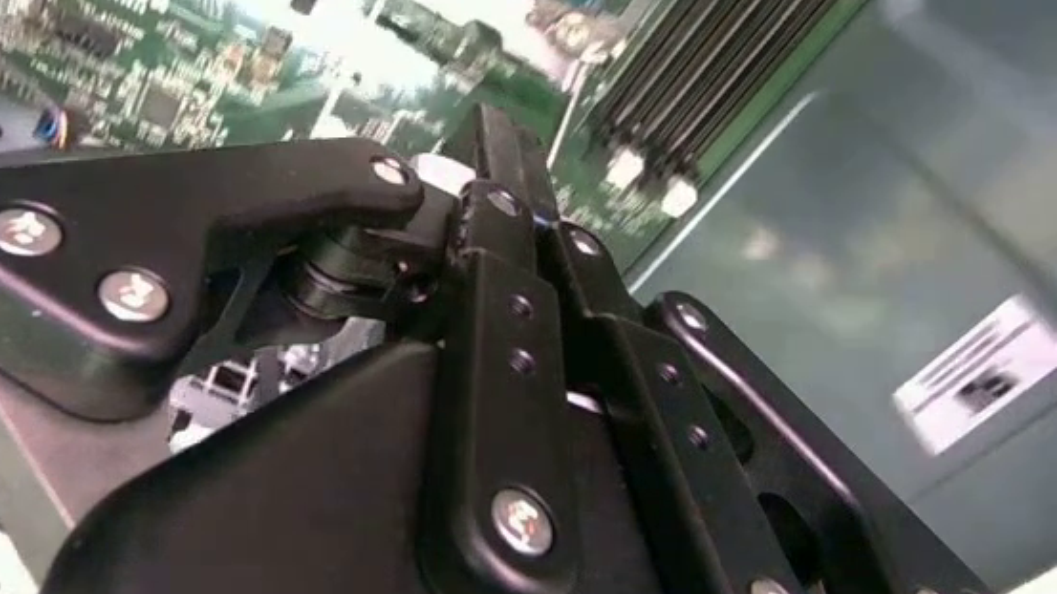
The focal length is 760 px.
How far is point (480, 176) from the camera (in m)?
0.139
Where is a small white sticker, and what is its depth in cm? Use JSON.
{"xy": [1004, 356], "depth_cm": 13.8}
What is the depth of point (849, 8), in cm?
21.6
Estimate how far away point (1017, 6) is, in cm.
17.5
